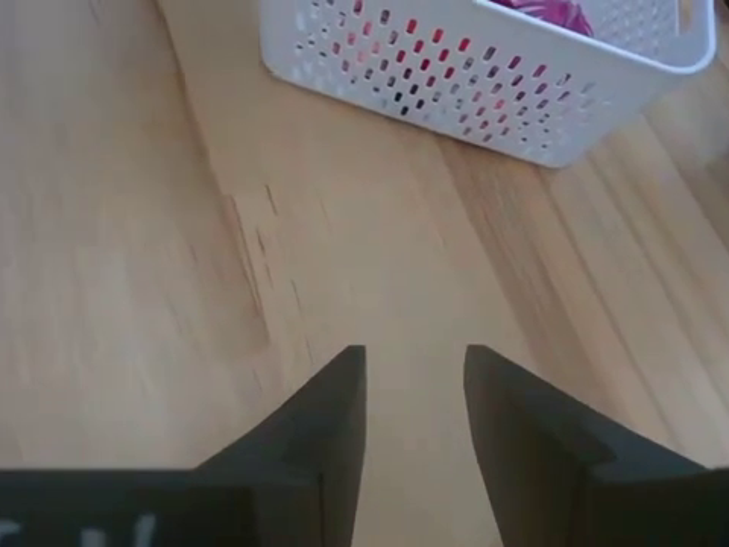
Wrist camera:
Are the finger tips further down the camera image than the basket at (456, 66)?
Yes.
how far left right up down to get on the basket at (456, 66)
Right 2.3 cm / up 6.6 cm.
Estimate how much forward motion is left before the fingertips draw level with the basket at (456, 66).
12.7 cm.
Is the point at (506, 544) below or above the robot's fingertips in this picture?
Below.
